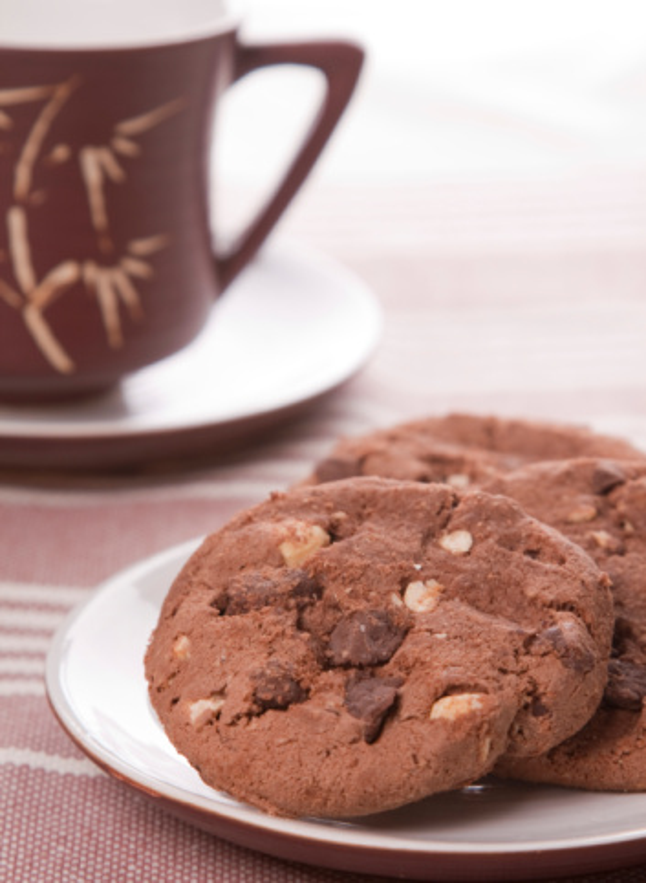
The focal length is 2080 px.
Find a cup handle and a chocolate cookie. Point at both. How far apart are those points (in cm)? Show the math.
Cup handle: at (313, 143), depth ≈ 40.5 cm
Chocolate cookie: at (377, 647), depth ≈ 27.6 cm
Offset across the image ≈ 8.5 cm
Depth offset = 40.5 - 27.6 = 12.9 cm
Total distance = √(offset across the image² + depth offset²) = √(8.5² + 12.9²) = 15.4 cm
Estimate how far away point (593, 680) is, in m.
0.271
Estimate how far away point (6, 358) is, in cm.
38.0
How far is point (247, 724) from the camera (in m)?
0.271
